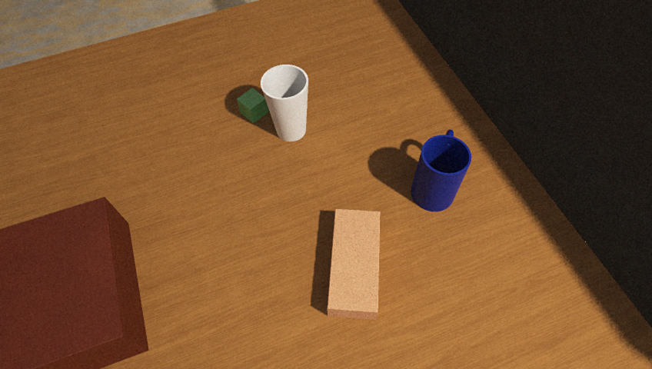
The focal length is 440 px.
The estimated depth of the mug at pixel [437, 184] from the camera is 0.590 metres.
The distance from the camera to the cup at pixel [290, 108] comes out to 0.645 metres.
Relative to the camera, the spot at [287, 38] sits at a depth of 0.859 metres.
